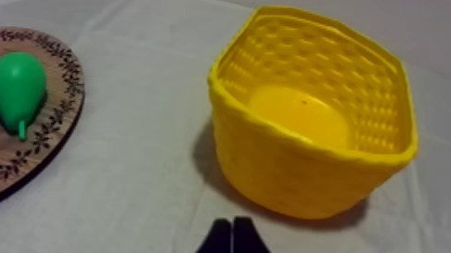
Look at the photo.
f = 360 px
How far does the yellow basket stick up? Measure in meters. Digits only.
0.109

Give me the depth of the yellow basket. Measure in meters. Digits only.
0.436

